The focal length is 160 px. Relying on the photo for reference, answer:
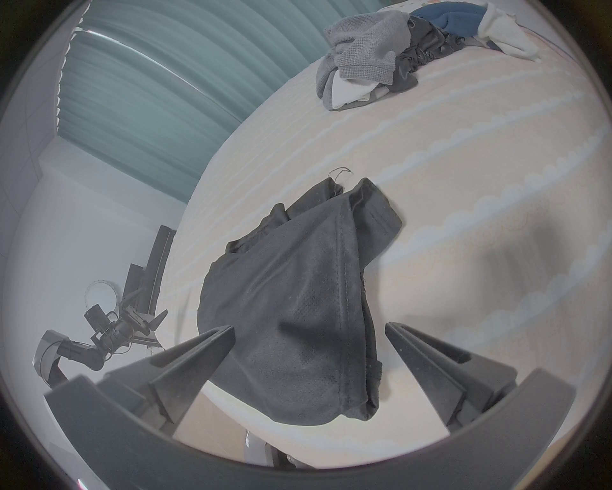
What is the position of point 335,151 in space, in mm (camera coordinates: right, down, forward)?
(41, -129, 208)

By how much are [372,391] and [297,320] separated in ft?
0.251

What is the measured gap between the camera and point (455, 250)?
92 millimetres

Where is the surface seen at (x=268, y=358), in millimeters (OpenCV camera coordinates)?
(-33, 99, 126)

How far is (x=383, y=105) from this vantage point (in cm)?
18.1

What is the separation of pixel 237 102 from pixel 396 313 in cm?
173.2

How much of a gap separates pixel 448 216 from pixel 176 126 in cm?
209.6

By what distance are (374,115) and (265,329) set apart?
29.7 centimetres

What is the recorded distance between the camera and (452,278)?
0.089m

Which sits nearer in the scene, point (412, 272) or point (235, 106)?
point (412, 272)

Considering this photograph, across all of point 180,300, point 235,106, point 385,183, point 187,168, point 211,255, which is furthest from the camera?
point 187,168

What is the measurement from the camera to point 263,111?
2.290 feet

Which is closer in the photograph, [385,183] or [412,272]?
[412,272]

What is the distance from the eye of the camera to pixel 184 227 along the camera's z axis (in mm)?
782

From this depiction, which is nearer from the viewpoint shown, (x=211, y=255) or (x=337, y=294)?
(x=337, y=294)

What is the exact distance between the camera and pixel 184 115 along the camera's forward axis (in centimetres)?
107.5

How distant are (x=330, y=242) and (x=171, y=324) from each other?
24.69 inches

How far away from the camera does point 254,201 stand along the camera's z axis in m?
0.305

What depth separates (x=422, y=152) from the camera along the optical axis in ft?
0.423

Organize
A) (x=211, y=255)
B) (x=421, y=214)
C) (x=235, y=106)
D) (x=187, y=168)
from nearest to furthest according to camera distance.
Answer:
1. (x=421, y=214)
2. (x=211, y=255)
3. (x=235, y=106)
4. (x=187, y=168)

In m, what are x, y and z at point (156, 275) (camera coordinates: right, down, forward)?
(-1.943, 0.389, 1.683)

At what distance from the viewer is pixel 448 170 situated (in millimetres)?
108

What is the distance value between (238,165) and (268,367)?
0.551m
